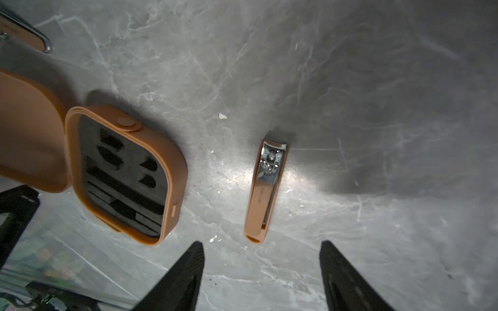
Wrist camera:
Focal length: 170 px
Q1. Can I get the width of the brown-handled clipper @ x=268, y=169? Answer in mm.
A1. 19 mm.

